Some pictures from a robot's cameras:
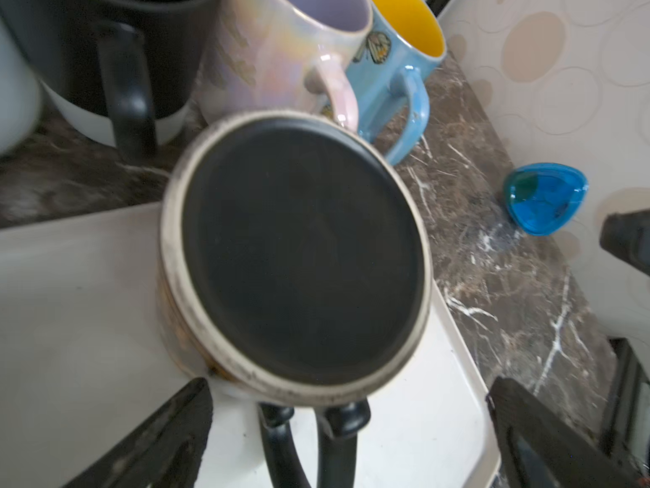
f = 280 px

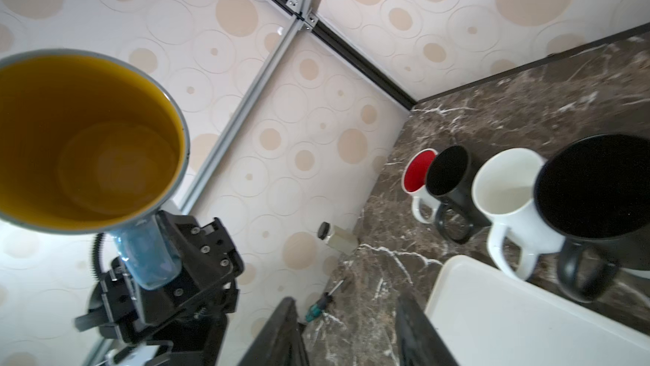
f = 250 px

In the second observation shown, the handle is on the right.
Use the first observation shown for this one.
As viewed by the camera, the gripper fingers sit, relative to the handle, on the right.
